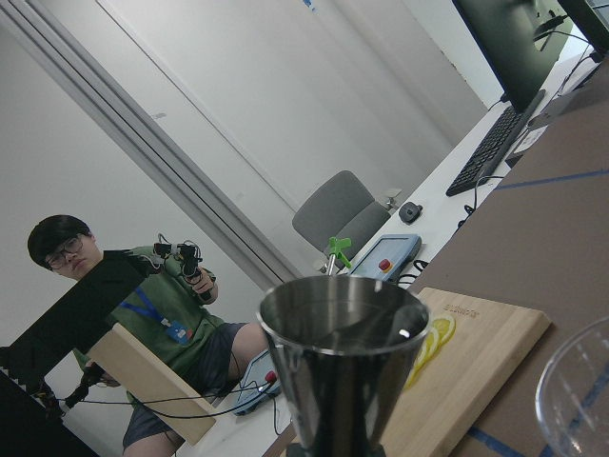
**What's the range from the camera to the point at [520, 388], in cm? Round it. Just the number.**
42

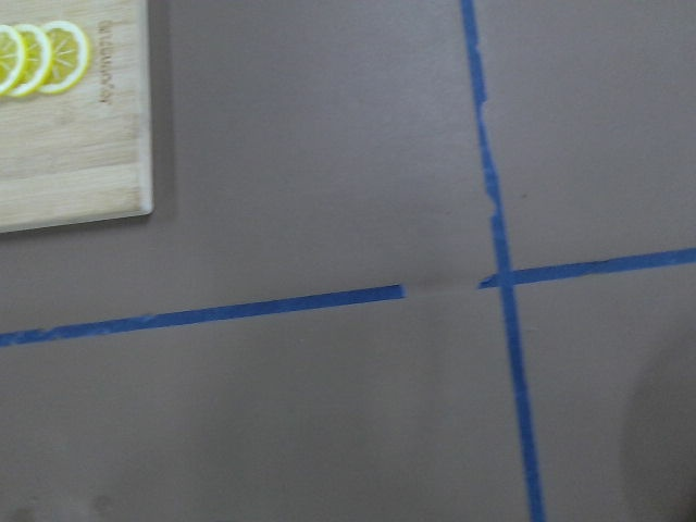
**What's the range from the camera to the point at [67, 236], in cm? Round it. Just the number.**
39

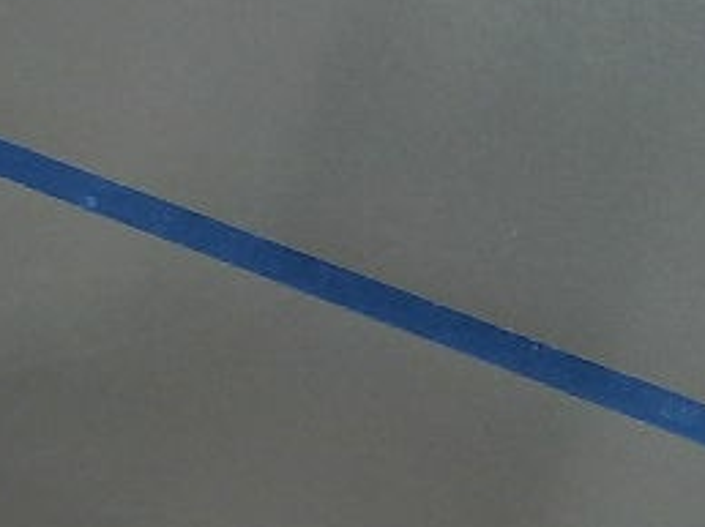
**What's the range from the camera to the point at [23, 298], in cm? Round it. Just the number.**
35

